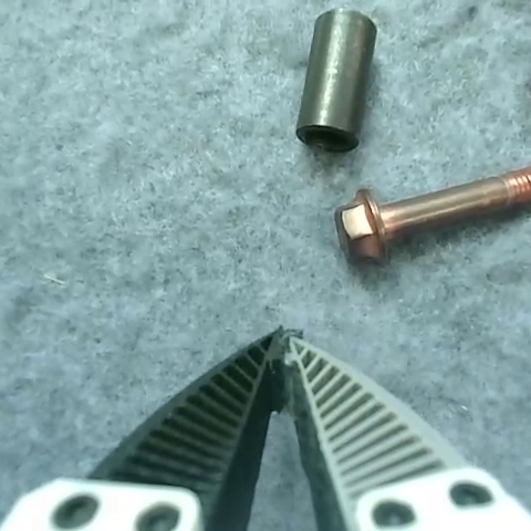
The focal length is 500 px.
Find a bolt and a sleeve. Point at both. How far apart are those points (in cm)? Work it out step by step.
Bolt: at (465, 202), depth ≈ 13.3 cm
Sleeve: at (337, 79), depth ≈ 13.3 cm
Gap in the image plane ≈ 4.7 cm
Depth gap = 13.3 - 13.3 = 0.0 cm
Total distance = √(gap in the image plane² + depth gap²) = √(4.7² + 0.0²) = 4.7 cm
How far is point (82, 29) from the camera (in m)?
0.153
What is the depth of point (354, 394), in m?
0.101
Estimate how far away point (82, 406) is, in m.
0.139
